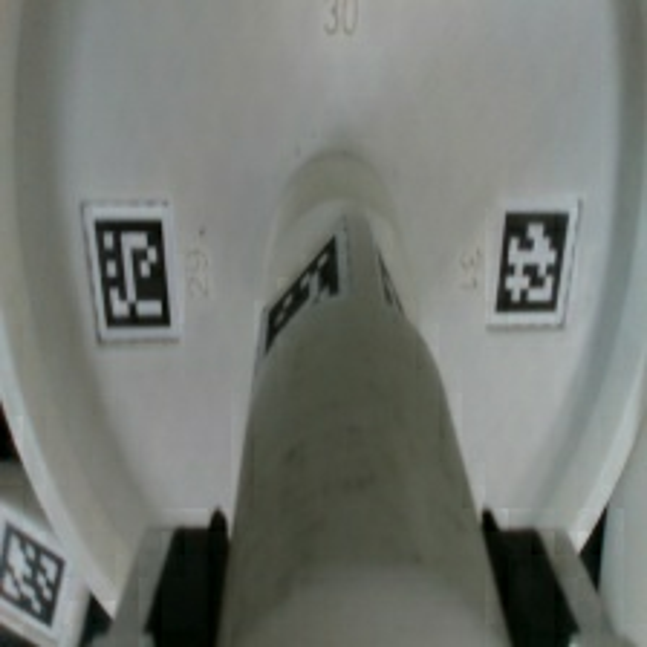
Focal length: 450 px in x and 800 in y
Which is closer: the spot at pixel <397, 36>, the spot at pixel <590, 443>?
1: the spot at pixel <590, 443> 2: the spot at pixel <397, 36>

2

Looking at this photo, what's the depth of the spot at pixel <229, 252>?
1: 21.8cm 2: 52.1cm 3: 33.7cm 4: 14.1cm

4

What's the distance to the spot at pixel <36, 189> from the camera position?
1: 13.2cm 2: 20.5cm

1

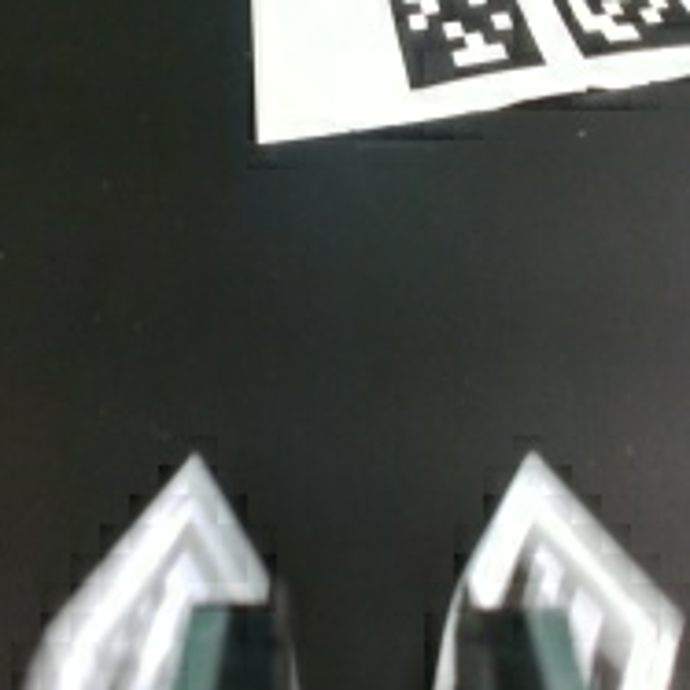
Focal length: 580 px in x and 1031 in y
Which is closer: the spot at pixel <27, 27>, the spot at pixel <669, 278>?
1: the spot at pixel <669, 278> 2: the spot at pixel <27, 27>

1

Looking at this photo, what's the depth of the spot at pixel <522, 547>?
1: 32.9cm 2: 5.8cm 3: 18.4cm 4: 10.3cm

4

What's the distance to the spot at pixel <245, 536> from the camera position?
1: 12.0cm 2: 22.5cm

1

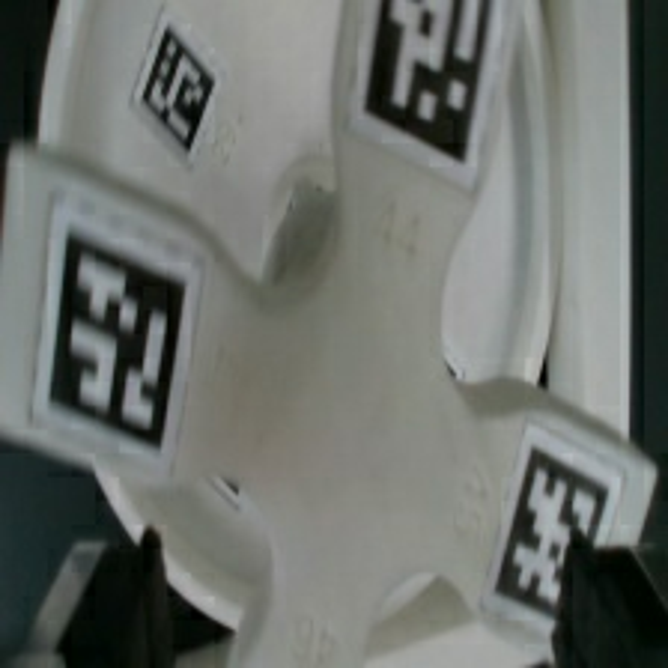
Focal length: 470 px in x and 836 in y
Looking at this photo, what's the depth of the spot at pixel <562, 299>?
1: 40.3cm 2: 20.5cm

2

What's the distance to the spot at pixel <96, 341> from the camera position?
1: 3.1cm 2: 8.5cm 3: 5.1cm

2

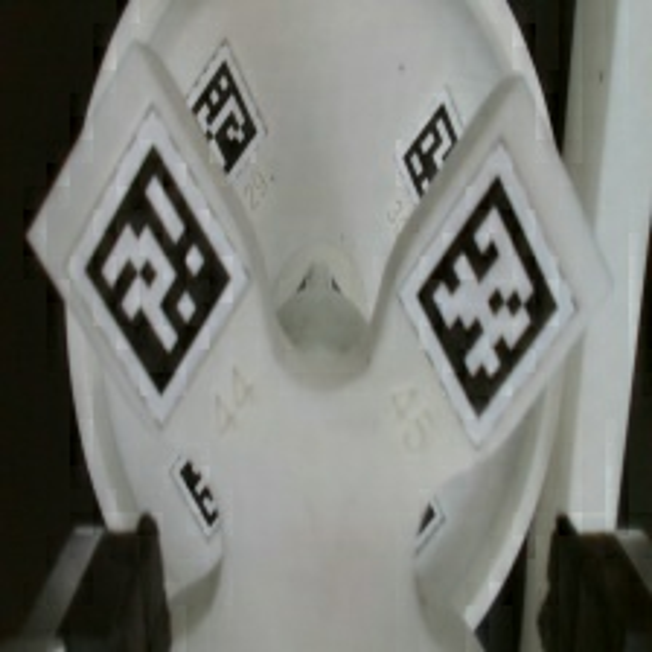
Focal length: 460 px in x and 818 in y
Looking at this photo, what's the depth of the spot at pixel <440, 403>?
1: 9.2cm 2: 14.7cm

1

What's the distance to the spot at pixel <292, 289> from the camera position?
1: 18.8cm 2: 36.9cm

1

